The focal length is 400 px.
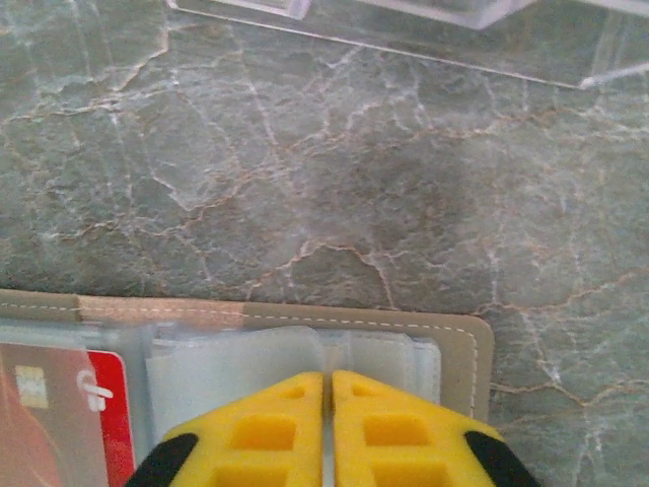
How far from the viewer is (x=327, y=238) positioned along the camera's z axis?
9.3 cm

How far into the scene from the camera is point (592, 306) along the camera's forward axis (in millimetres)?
86

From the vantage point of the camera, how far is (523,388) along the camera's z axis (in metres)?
0.091

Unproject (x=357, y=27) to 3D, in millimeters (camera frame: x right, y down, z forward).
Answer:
(6, -45, 84)

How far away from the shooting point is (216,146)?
0.093m

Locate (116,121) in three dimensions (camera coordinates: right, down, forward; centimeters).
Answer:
(-5.2, -2.9, 9.7)

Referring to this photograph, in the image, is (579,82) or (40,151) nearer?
(579,82)

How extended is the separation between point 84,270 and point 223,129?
0.178 feet

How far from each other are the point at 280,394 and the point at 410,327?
0.111ft

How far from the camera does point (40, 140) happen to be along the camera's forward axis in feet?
0.330

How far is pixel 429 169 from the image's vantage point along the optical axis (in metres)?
0.087

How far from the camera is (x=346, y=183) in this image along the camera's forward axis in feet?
0.295

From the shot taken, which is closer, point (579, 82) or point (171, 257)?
point (579, 82)

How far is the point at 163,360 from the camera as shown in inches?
3.71

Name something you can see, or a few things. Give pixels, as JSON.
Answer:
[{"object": "clear plastic rack", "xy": [436, 15]}]
